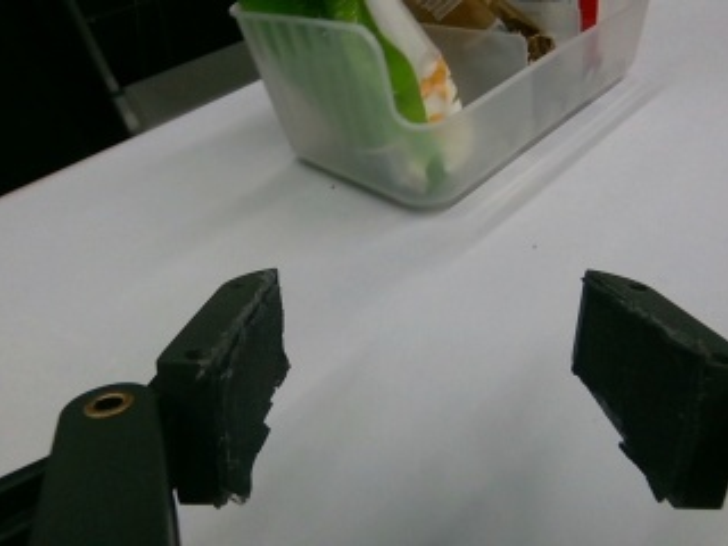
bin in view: True
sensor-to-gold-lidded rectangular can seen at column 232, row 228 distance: Not found
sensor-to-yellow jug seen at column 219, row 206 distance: Yellow jug not found
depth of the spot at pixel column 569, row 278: 0.204 m
